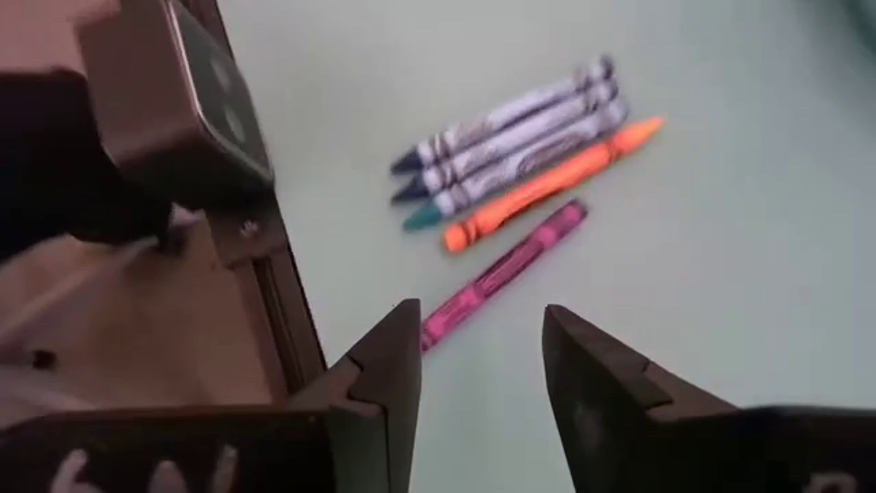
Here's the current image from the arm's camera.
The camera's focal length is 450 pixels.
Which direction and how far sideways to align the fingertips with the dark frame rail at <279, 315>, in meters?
Roughly 0.066 meters left for the dark frame rail at <279, 315>.

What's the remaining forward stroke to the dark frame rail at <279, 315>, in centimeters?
That'd be 3.3 centimeters.

